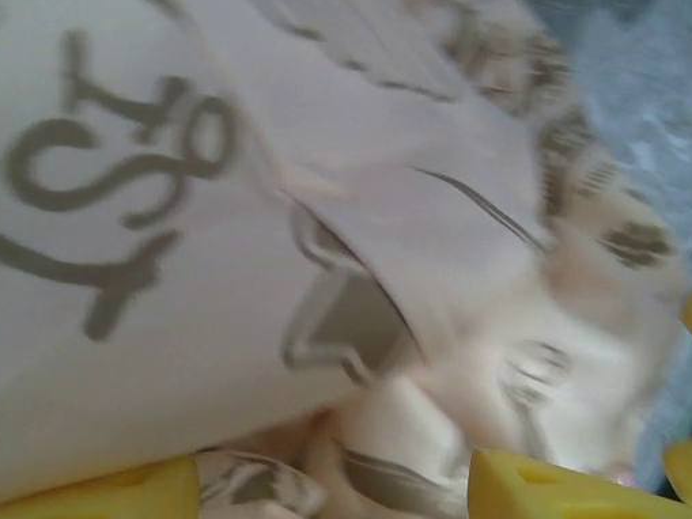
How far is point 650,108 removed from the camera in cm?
36.8

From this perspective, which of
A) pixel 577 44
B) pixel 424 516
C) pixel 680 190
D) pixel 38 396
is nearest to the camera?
pixel 38 396

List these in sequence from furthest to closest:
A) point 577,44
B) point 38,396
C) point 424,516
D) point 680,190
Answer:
point 680,190 → point 577,44 → point 424,516 → point 38,396

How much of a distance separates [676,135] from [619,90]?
0.294 ft

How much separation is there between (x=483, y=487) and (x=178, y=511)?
48 millimetres

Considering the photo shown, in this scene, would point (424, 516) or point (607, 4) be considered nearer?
point (424, 516)

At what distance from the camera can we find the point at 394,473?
0.112 meters

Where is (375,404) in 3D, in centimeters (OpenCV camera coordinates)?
(0.6, 3.2, 11.5)

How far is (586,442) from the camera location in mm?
133

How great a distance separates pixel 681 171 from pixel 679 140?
23 millimetres

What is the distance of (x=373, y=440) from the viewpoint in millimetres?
114

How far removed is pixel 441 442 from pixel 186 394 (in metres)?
0.061

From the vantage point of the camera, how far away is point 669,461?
0.135 m

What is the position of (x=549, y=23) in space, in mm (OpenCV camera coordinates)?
(107, -124, 289)

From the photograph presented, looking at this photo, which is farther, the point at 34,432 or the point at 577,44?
the point at 577,44

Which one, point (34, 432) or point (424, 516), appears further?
point (424, 516)

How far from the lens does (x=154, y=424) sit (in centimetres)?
7.7

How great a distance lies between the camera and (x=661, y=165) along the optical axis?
37.8 centimetres

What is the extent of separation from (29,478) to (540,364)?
106mm

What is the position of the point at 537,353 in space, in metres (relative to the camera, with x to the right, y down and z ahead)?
(0.045, 0.022, 0.127)

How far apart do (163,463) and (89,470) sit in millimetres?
11

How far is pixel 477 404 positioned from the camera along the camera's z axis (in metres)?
0.122

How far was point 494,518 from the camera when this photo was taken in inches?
3.16
